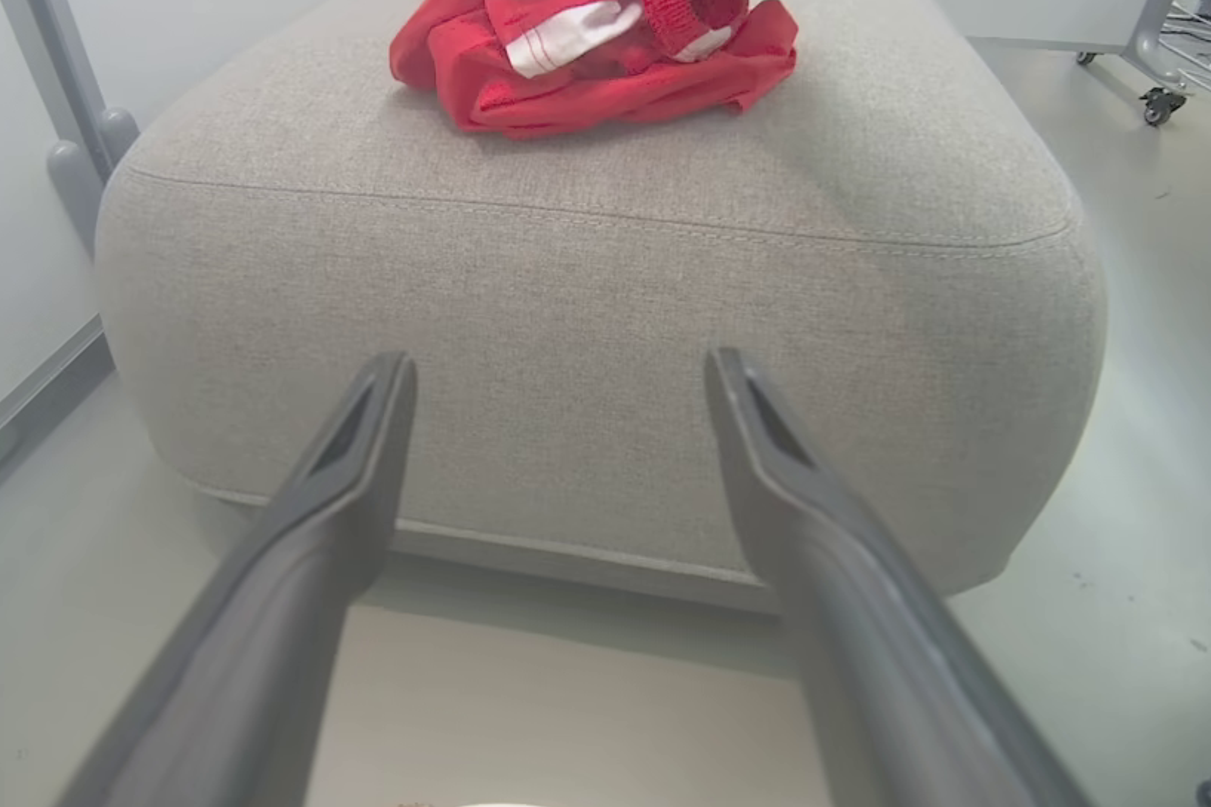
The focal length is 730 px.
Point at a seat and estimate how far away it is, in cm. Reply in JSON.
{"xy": [589, 241], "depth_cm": 33.5}
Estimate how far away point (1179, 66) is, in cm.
149.9
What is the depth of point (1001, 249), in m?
0.321
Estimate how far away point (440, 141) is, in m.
0.363
